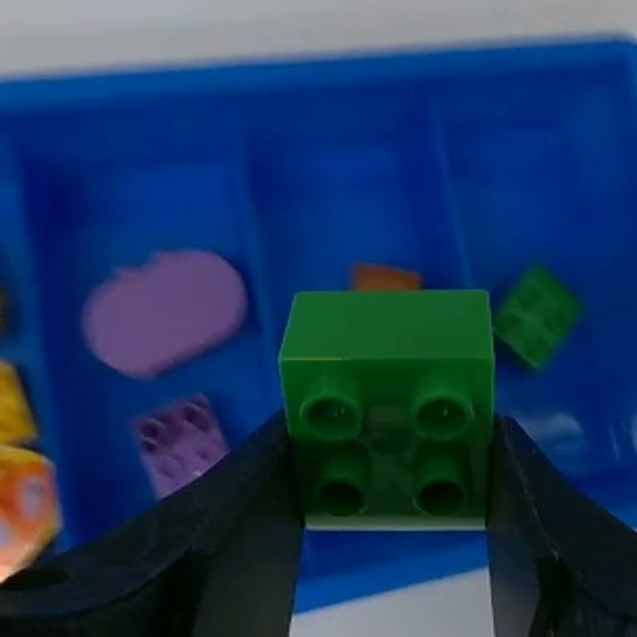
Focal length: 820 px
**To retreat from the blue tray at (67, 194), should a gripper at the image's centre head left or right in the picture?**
Right

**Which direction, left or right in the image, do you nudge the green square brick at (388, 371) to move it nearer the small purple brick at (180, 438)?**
Left

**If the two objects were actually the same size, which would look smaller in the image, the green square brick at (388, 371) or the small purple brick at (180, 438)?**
The small purple brick

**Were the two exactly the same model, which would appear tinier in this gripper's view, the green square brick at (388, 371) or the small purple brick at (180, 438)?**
The small purple brick

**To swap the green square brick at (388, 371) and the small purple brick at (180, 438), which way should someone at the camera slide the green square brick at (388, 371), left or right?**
Left

